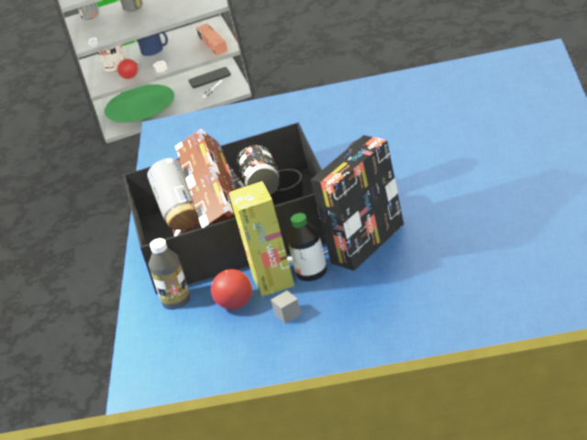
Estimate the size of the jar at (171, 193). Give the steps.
Real size ~ 14.9 cm
Edge pixels: (161, 160), (183, 228)
Apparent size = sqrt((183 - 161)**2 + (228 - 160)**2) = 71 px
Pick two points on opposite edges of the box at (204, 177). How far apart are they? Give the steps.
Real size ~ 9.2 cm
Edge pixels: (187, 183), (228, 169)
Apparent size = sqrt((228 - 187)**2 + (183 - 169)**2) = 43 px
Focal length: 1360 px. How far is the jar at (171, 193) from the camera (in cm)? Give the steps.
Distance from the camera = focal length * real size / apparent size = 1360 * 14.9 / 71 = 285.4 cm
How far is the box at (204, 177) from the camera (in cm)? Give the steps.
Distance from the camera = focal length * real size / apparent size = 1360 * 9.2 / 43 = 291.0 cm
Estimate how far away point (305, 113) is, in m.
3.260
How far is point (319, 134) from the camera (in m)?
3.166
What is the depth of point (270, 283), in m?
2.687
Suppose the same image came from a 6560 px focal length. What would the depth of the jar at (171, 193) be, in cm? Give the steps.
Distance from the camera = focal length * real size / apparent size = 6560 * 14.9 / 71 = 1376.7 cm
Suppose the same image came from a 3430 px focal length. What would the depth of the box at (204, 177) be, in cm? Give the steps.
Distance from the camera = focal length * real size / apparent size = 3430 * 9.2 / 43 = 733.9 cm
